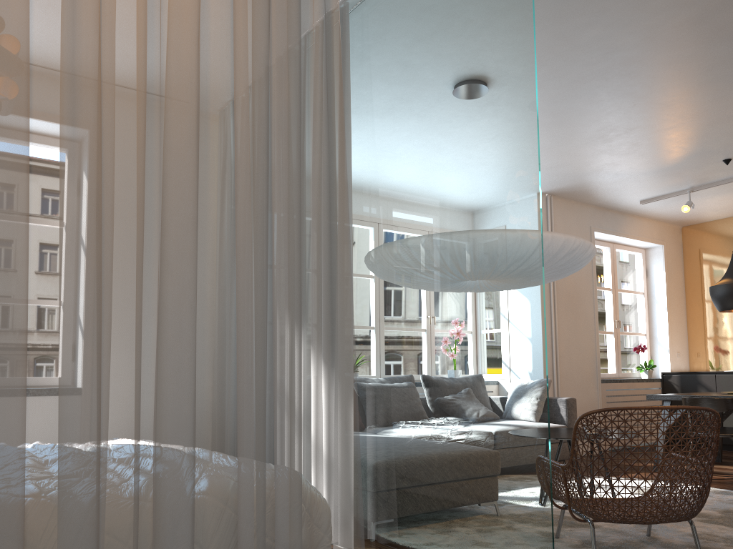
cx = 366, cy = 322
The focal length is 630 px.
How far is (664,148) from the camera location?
17.8 feet

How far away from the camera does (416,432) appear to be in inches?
108

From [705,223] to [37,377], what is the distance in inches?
335

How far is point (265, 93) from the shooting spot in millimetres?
1613

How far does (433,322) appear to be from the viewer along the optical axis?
2696mm

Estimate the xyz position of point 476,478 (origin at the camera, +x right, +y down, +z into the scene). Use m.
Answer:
(0.43, 0.61, 2.45)

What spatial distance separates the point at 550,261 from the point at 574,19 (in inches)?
52.0

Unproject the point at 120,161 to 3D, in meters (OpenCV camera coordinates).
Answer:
(-0.55, -0.36, 1.40)

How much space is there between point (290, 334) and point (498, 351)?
3.43 ft

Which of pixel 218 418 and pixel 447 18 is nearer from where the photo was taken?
pixel 218 418

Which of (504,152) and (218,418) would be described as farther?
(504,152)

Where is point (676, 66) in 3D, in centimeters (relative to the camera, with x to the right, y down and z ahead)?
(195, -161, 399)

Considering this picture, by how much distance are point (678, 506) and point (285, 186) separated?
2.25m

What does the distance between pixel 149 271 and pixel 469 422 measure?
1.45 meters

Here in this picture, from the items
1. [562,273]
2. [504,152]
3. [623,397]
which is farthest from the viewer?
[623,397]

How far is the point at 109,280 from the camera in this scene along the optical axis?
4.49 ft

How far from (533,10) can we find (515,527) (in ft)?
6.18

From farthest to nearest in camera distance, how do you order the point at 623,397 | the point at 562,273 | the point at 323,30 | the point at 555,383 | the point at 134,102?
the point at 623,397
the point at 555,383
the point at 562,273
the point at 323,30
the point at 134,102

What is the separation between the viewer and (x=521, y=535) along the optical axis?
2256 millimetres

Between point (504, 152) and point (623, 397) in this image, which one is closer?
point (504, 152)

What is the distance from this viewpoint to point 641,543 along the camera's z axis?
3.17 m

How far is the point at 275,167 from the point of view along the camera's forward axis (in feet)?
5.34

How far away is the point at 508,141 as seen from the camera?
2387mm
